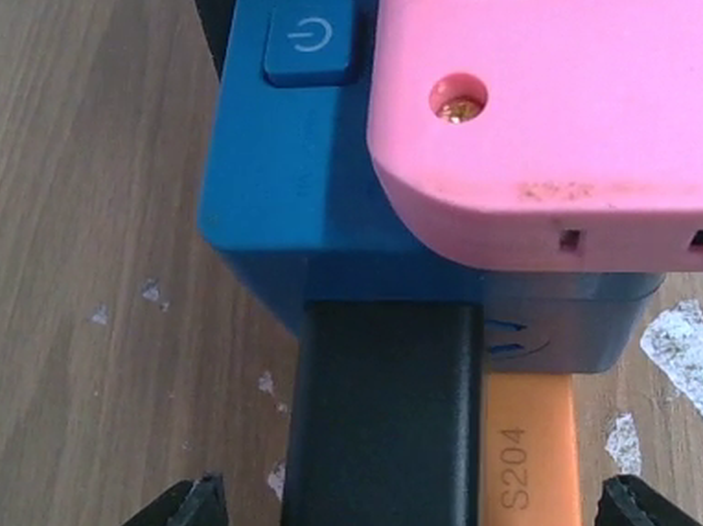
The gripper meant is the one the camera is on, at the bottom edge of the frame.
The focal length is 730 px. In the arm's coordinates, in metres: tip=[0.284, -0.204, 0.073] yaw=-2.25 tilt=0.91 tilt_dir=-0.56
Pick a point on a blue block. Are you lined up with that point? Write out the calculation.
Blue block: at (295, 210)
Spot straight below the gripper: (406, 523)
Gap right in the image ≈ -0.009 m
Gap up in the image ≈ 0.032 m
Image right, in the arm's axes = (cos(yaw), sin(yaw)) = (cos(-2.25), sin(-2.25)) = (-0.628, -0.778)
Image up, in the arm's axes = (-sin(yaw), cos(yaw)) = (0.778, -0.628)
Move = gap right × image right + gap up × image up = -0.009 × (-0.628, -0.778) + 0.032 × (0.778, -0.628) = (0.031, -0.013) m
Target = tip + move = (0.284, -0.204) + (0.031, -0.013) = (0.315, -0.217) m
Length of the move = √(0.031² + (-0.013)²) = 0.034 m
Lined up (within 0.02 m)? 0.034 ≥ 0.02, so no
